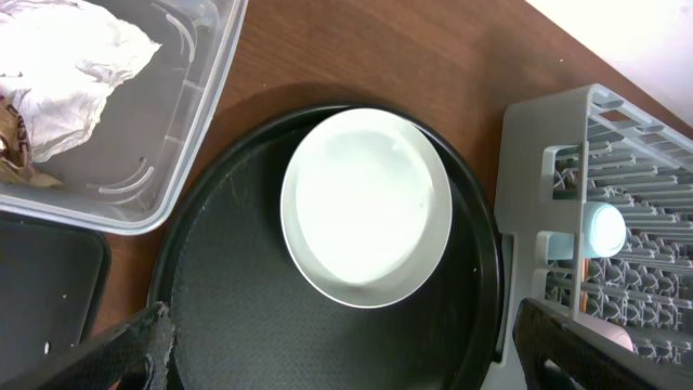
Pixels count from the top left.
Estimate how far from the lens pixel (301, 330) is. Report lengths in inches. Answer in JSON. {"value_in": 12.4}
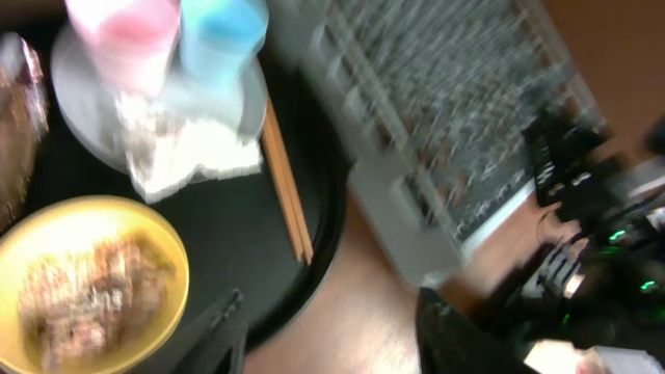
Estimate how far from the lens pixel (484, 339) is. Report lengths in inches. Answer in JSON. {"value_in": 2.6}
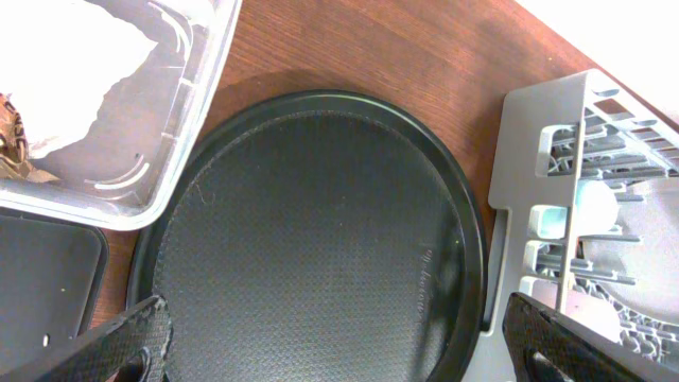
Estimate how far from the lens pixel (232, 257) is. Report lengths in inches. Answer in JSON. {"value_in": 11.5}
